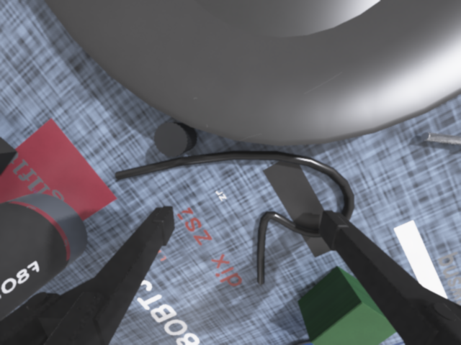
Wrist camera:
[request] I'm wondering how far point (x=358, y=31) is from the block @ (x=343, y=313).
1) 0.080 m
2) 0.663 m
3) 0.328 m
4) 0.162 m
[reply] 4) 0.162 m
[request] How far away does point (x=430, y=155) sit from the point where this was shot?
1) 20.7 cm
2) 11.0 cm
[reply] 2) 11.0 cm
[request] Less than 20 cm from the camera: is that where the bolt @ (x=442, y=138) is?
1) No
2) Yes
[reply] 2) Yes
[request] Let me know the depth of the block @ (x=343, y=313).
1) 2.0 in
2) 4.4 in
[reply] 2) 4.4 in
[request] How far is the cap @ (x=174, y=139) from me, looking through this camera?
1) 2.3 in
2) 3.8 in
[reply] 2) 3.8 in
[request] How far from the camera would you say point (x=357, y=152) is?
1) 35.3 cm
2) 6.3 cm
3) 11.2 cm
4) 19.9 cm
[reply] 3) 11.2 cm
